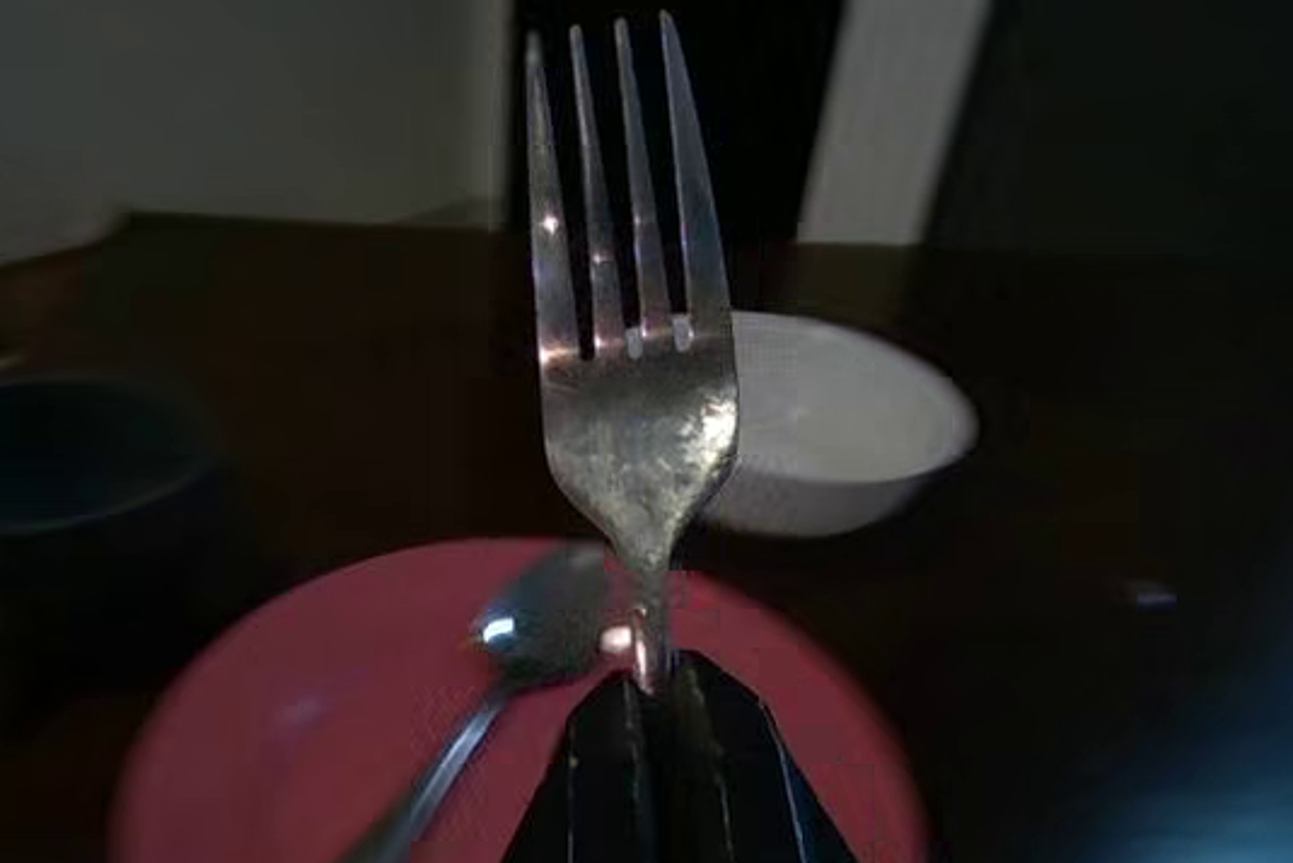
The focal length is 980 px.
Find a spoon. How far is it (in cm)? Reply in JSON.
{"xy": [535, 632], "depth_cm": 30.2}
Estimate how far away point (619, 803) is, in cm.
8.0
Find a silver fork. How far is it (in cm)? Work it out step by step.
Position in the image: (644, 407)
Edges: (539, 361), (734, 347)
Apparent size = sqrt((734 - 539)^2 + (361 - 347)^2) = 196 px
Real size ≈ 2.4 cm
Depth = focal length * real size / apparent size = 980 * 2.4 / 196 = 12.0 cm
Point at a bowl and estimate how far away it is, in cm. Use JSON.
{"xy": [851, 424], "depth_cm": 42.9}
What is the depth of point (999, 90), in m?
0.962
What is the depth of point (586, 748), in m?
0.088
